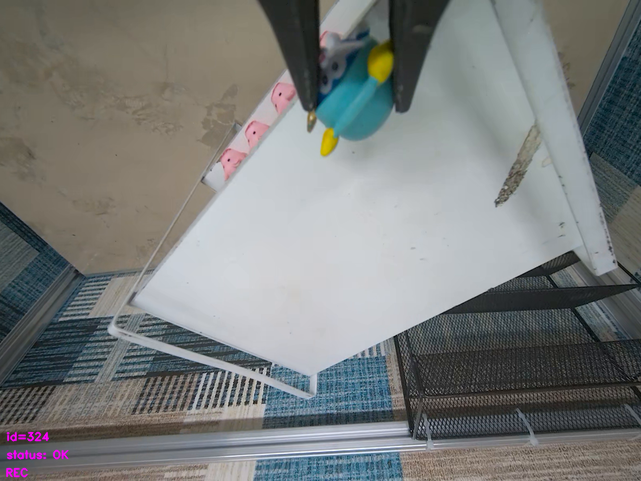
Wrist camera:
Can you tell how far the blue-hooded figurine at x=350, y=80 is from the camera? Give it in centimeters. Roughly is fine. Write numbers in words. eight centimetres
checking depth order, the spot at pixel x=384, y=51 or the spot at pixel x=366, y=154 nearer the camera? the spot at pixel x=384, y=51
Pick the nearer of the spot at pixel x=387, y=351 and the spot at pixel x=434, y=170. the spot at pixel x=434, y=170
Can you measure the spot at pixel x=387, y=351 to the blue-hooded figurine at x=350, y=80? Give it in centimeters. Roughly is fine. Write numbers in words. forty-nine centimetres
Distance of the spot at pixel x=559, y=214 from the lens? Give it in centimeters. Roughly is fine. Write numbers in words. sixteen centimetres
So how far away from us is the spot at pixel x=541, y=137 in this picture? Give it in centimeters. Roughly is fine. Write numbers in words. thirteen centimetres
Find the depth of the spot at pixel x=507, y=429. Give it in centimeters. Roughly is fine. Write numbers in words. thirty-three centimetres
